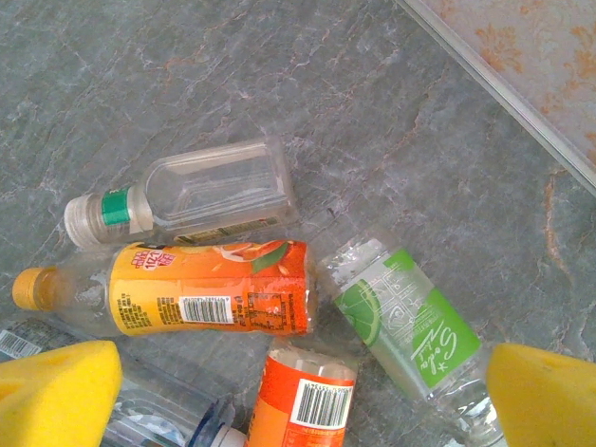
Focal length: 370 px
[request] Find the depth of the yellow cap at (29, 288).
A) 19.9 inches B) 9.9 inches
[reply] B) 9.9 inches
[request] Is the barcode at (304, 399) out past 3.4 inches from the camera?
A) No B) Yes
[reply] B) Yes
[request] If you measured straight from the yellow cap at (29, 288) to the barcode at (304, 399) with a ruler, what would you get?
A) 45.5 inches B) 25.3 inches C) 14.0 inches D) 7.8 inches
[reply] D) 7.8 inches
